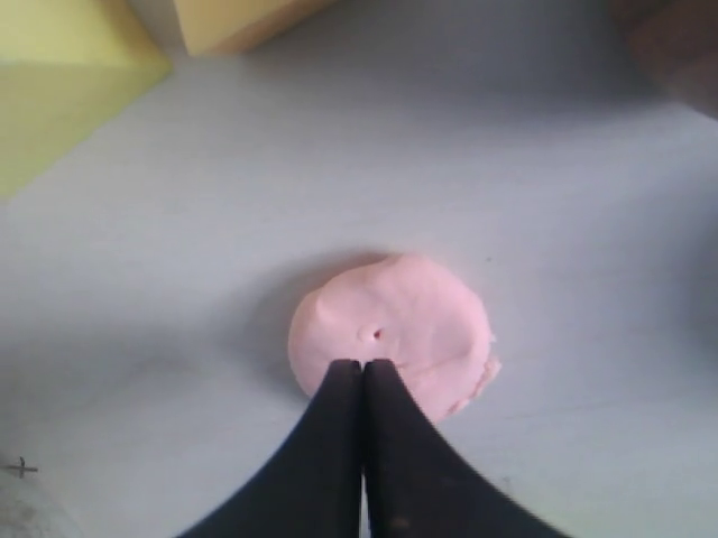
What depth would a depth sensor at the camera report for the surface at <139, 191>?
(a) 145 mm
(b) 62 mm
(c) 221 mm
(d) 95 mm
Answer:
a
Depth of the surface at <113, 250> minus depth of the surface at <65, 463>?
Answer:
-23 mm
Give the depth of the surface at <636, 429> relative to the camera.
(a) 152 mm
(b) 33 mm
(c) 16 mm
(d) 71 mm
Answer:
a
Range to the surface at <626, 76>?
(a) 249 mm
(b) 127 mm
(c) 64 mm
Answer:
b
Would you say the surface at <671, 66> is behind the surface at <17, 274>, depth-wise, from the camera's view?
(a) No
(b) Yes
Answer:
a
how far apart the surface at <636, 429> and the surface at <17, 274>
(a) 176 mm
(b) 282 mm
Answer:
a
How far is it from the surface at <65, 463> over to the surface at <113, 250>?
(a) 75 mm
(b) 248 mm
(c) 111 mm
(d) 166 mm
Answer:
a
